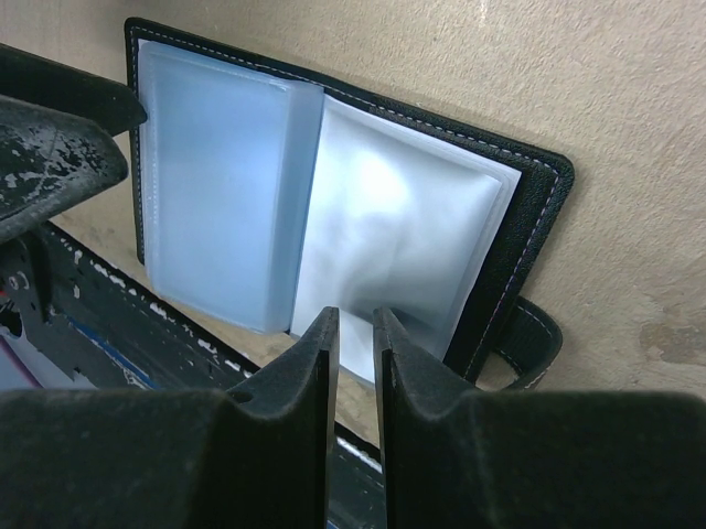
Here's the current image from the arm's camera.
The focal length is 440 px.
How far in the gripper's pointing direction does the card holder at pixel (298, 192) lie beyond the fingertips? (Unit: meters)
=> 0.028 meters
Which side of the fingers is the card holder at pixel (298, 192) on, and how far over? (Unit: meters)
=> left 0.019 meters
